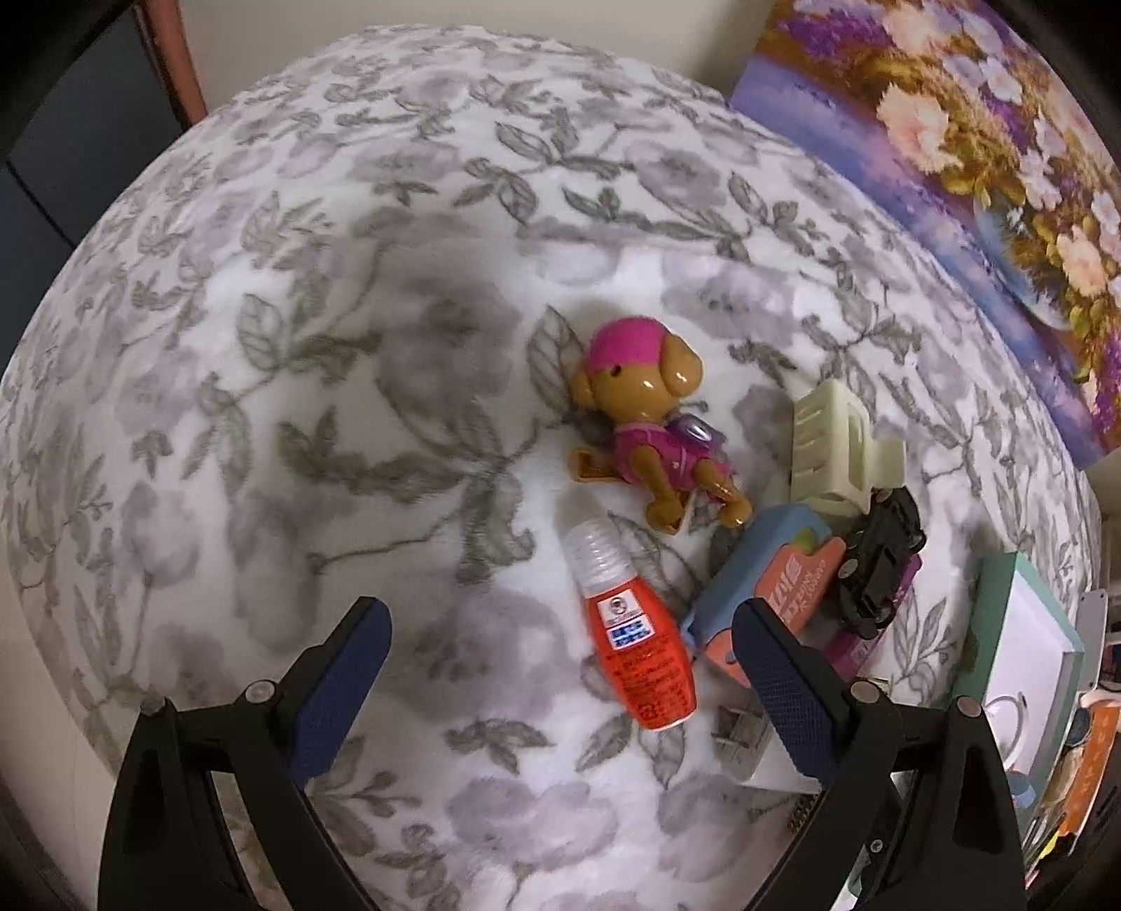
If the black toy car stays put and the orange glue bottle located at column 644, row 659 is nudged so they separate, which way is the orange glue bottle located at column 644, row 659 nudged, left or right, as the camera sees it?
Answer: Left
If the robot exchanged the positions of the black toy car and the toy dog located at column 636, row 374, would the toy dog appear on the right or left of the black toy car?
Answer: Right
